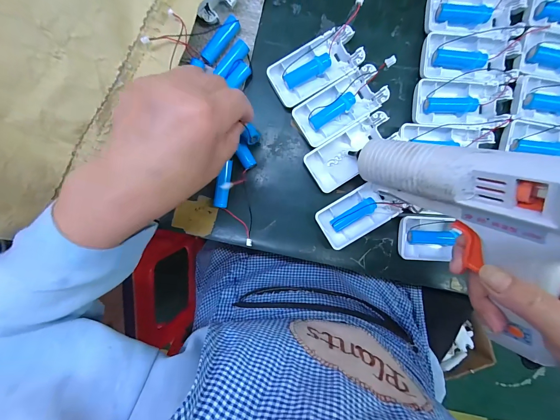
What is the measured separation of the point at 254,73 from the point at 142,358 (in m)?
0.274

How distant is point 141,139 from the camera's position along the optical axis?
6.69 inches

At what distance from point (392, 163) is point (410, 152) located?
1.5 centimetres

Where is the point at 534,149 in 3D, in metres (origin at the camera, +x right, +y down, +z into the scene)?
(0.268, -0.064, 0.281)

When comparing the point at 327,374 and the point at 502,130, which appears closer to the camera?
the point at 327,374

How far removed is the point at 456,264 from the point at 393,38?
0.229 meters

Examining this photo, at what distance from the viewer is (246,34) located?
0.893ft

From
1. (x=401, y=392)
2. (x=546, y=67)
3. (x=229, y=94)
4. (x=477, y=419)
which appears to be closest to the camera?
(x=229, y=94)

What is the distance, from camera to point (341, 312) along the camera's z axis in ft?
1.074

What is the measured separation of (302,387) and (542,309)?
0.513 feet

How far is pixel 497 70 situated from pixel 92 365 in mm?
433

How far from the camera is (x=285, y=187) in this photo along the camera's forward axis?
0.284 meters

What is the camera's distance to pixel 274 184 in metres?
0.282

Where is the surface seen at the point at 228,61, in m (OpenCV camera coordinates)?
(-0.050, -0.147, 0.262)

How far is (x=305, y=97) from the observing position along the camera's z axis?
0.266 m

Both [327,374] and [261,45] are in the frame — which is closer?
[327,374]

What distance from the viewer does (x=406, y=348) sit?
1.055 feet

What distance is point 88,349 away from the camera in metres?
0.188

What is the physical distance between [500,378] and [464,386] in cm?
13.5

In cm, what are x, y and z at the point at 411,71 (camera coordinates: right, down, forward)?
(13.5, -14.3, 27.5)

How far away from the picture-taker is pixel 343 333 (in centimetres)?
27.7

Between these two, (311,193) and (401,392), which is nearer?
(401,392)

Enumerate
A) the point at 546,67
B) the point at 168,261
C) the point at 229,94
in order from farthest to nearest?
the point at 168,261 → the point at 546,67 → the point at 229,94
